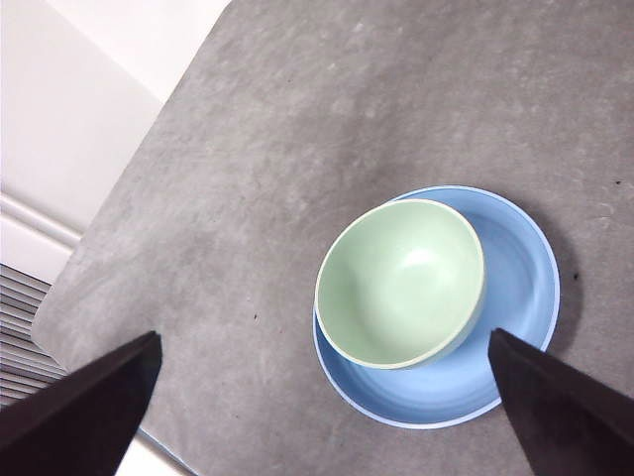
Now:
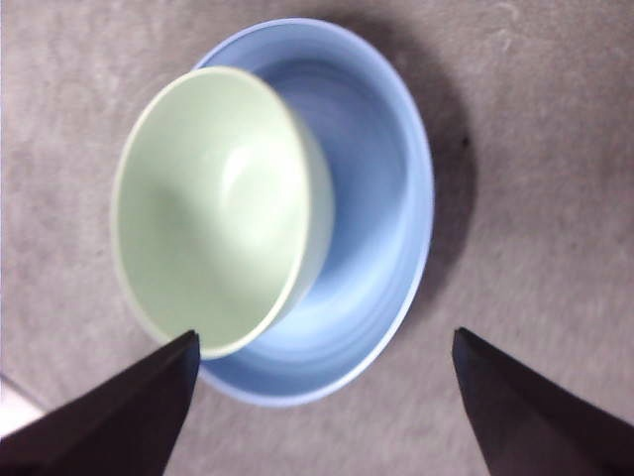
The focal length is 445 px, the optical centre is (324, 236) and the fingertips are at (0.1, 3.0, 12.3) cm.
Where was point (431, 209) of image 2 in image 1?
[557, 306]
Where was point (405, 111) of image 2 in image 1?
[538, 246]
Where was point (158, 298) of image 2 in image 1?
[337, 335]
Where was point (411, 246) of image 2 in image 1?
[538, 329]
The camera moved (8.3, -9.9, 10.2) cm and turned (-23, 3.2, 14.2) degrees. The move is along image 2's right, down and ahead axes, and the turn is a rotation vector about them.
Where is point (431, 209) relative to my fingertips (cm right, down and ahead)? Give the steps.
Same point in image 1: (557, 306)
Lens distortion: small
Without the rotation = (557, 306) rotated by (23, -3.2, -14.2) degrees = (523, 69)
Shift in y = 69 − 209 = -140 px
Pixels from centre = 69 − 236 = -167 px
Depth = (focal length × move down − pixels from centre × move ahead) / shift = (445 × (-9.9) − (-167) × 10.2) / (-140) = (-4405.5 − (-1703.4)) / (-140) = -2702.1 / (-140) = 19.3 cm
Right of the camera = (x − centre x) × depth / focal length = (431 − 324) × 19.3 / 445 = 4.6 cm
Down from the camera = (y − centre y) × depth / focal length = (209 − 236) × 19.3 / 445 = -1.2 cm
Offset = (right, down, depth) − fingertips = (4.6, -1.2, 19.3) − (0.1, 3.0, 12.3) = (4.5, -4.2, 7.0) cm
If I closed now, would that point be between the fingertips? no
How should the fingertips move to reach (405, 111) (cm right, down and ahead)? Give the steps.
Same point in image 1: (538, 246)
Lens distortion: small
Without the rotation = (538, 246) rotated by (23, -3.2, -14.2) degrees = (500, 7)
Shift in y = 7 − 111 = -104 px
Pixels from centre = 7 − 236 = -229 px
Depth = (focal length × move down − pixels from centre × move ahead) / shift = (445 × (-9.9) − (-229) × 10.2) / (-104) = (-4405.5 − (-2335.8)) / (-104) = -2069.7 / (-104) = 19.9 cm
Right of the camera = (x − centre x) × depth / focal length = (405 − 324) × 19.9 / 445 = 3.6 cm
Down from the camera = (y − centre y) × depth / focal length = (111 − 236) × 19.9 / 445 = -5.6 cm
Offset = (right, down, depth) − fingertips = (3.6, -5.6, 19.9) − (0.1, 3.0, 12.3) = (3.5, -8.6, 7.6) cm
If I closed now, would that point be between the fingertips? no
